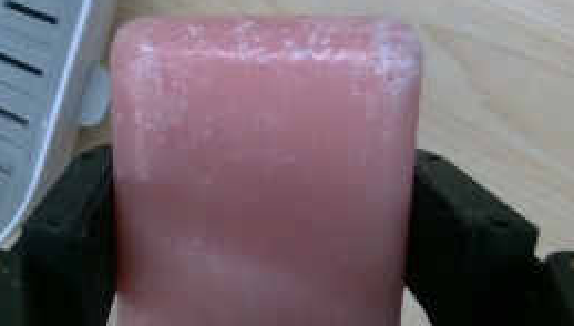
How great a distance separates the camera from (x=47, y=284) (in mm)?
65

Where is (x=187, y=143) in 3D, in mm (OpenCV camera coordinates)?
(-14, -3, 66)

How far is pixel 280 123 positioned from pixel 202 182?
0.045 feet

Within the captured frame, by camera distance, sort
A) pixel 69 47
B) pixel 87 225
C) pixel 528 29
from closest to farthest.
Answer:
pixel 87 225
pixel 69 47
pixel 528 29

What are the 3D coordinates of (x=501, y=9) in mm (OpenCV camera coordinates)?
(76, -55, 184)

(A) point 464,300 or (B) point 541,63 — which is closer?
(A) point 464,300

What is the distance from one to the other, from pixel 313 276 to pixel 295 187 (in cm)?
1.4

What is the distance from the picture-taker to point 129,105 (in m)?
0.066

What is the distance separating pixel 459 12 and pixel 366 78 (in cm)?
13.5

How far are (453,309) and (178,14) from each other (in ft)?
0.460

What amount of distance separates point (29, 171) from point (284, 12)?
105 millimetres

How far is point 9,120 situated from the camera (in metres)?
0.141

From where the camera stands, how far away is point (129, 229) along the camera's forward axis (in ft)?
0.238

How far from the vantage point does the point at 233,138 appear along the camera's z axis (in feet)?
0.218

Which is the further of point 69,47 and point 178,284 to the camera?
point 69,47

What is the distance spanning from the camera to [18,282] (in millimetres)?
59

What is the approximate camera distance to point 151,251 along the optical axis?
71 mm

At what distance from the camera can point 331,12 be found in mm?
180

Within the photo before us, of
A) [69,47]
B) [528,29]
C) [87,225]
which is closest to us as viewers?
[87,225]

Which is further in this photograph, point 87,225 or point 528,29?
point 528,29

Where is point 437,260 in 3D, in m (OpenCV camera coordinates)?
(0.023, 0.015, 0.081)

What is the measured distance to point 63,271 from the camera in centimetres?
6.4
